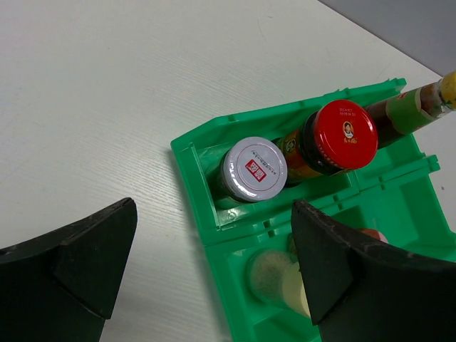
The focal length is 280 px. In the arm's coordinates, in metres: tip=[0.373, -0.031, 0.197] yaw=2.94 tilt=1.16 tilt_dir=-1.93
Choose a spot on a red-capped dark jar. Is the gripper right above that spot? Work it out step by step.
Red-capped dark jar: pixel (336, 142)
Going straight down, the gripper lands at: (164, 226)
Error right in the picture ≈ 0.125 m
Error up in the picture ≈ 0.066 m
Picture right, in the arm's axes = (cos(yaw), sin(yaw)) = (cos(2.94), sin(2.94)) = (-0.980, 0.200)
Picture up, in the arm's axes = (-sin(yaw), cos(yaw)) = (-0.200, -0.980)
Move = error right · picture right + error up · picture up = 0.125 · (-0.980, 0.200) + 0.066 · (-0.200, -0.980) = (-0.136, -0.040) m
Target = tip + move = (0.373, -0.031) + (-0.136, -0.040) = (0.237, -0.071) m
Distance to move = √((-0.136)² + (-0.040)²) = 0.142 m
Lined up (within 0.02 m)? 0.142 ≥ 0.02, so no
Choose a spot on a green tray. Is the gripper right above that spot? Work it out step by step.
Green tray: pixel (397, 203)
Going straight down, the gripper lands at: (164, 226)
Error right in the picture ≈ 0.353 m
Error up in the picture ≈ 0.041 m
Picture right, in the arm's axes = (cos(yaw), sin(yaw)) = (cos(2.94), sin(2.94)) = (-0.980, 0.200)
Picture up, in the arm's axes = (-sin(yaw), cos(yaw)) = (-0.200, -0.980)
Move = error right · picture right + error up · picture up = 0.353 · (-0.980, 0.200) + 0.041 · (-0.200, -0.980) = (-0.354, 0.030) m
Target = tip + move = (0.373, -0.031) + (-0.354, 0.030) = (0.019, -0.001) m
Distance to move = √((-0.354)² + 0.030²) = 0.355 m
Lined up (within 0.02 m)? 0.355 ≥ 0.02, so no
